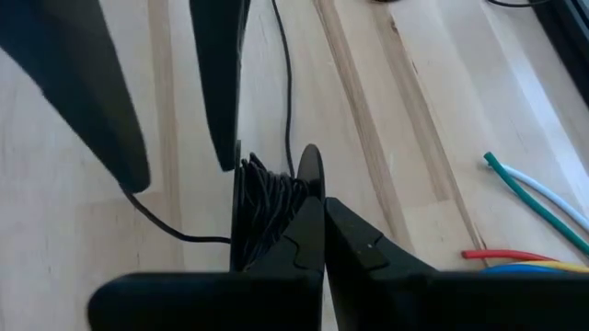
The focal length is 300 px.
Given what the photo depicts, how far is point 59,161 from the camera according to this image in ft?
0.503

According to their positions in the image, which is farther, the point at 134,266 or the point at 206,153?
the point at 206,153

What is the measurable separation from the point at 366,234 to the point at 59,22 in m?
0.091

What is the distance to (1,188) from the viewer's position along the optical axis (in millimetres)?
145

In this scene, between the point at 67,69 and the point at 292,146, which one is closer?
the point at 67,69

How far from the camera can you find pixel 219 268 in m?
0.151

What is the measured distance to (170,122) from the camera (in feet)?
0.559

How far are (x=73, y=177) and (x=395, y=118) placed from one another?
0.191 m

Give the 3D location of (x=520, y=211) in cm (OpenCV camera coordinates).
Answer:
(14.8, 3.1, 19.2)

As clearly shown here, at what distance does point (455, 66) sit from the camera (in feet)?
0.727

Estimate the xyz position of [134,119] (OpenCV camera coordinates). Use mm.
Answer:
(-52, -14, 97)

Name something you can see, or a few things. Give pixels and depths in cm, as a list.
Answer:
- small black round puck (268, 199): 12.3 cm

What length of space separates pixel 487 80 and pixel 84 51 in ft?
0.824

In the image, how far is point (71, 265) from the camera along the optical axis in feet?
0.458

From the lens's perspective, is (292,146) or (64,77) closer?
(64,77)

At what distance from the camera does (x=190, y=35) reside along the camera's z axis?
19.1 centimetres

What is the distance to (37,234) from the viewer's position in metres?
0.141

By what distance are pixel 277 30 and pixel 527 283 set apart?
0.203 meters
